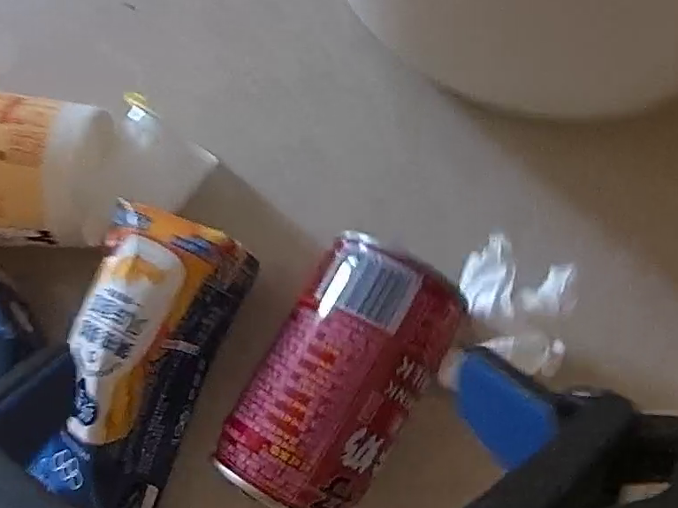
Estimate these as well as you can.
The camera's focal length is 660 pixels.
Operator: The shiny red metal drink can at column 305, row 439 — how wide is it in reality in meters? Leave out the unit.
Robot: 0.05
